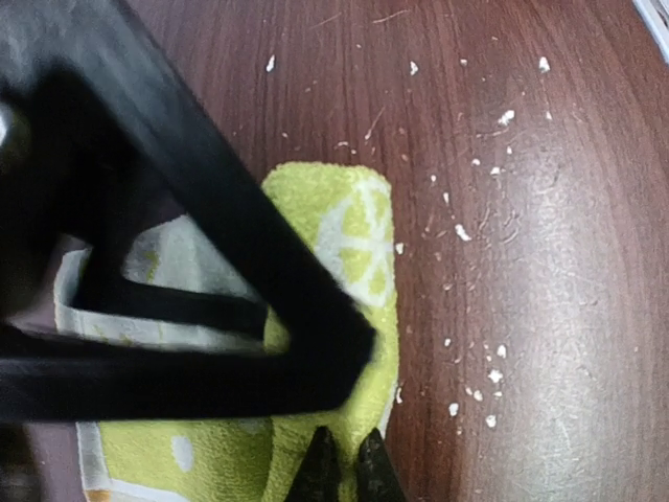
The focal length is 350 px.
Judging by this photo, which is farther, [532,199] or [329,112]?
[329,112]

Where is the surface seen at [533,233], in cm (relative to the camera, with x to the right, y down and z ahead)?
(6.2, -0.9, 10.3)

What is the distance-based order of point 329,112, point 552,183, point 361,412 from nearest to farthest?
point 361,412 < point 552,183 < point 329,112

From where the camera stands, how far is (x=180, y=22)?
167mm

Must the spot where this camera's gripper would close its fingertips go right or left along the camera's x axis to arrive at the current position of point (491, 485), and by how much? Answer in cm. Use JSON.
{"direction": "right", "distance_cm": 4.9}

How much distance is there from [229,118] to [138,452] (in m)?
0.149

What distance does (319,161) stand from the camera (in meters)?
0.126

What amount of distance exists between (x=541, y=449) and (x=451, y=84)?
134mm

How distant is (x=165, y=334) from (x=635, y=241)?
0.177 meters

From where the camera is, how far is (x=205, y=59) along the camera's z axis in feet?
0.502

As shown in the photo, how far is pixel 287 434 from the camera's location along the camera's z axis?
0.298 feet

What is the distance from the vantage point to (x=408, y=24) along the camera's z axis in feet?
0.413

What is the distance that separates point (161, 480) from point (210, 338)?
6.8cm

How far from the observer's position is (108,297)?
0.297ft

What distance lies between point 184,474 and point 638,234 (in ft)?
0.616

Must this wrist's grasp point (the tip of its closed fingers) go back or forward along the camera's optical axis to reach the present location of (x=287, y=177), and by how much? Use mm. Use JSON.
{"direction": "forward", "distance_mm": 18}

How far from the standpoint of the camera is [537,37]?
110mm

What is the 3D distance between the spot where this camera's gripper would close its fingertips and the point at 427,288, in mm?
54

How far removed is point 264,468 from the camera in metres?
0.102

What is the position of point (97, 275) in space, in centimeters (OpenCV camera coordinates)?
(-7.5, 0.4, 9.0)

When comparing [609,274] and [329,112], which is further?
[329,112]

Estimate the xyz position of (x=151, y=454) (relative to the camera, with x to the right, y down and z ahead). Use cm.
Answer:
(-7.8, 7.8, 11.4)

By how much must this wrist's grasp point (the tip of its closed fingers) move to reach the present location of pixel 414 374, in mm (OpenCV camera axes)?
(22, -17, 14)

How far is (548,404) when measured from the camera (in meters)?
0.094

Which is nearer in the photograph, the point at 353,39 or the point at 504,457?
the point at 504,457

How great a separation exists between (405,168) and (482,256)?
0.040 metres

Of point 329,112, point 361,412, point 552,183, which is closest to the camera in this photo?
point 361,412
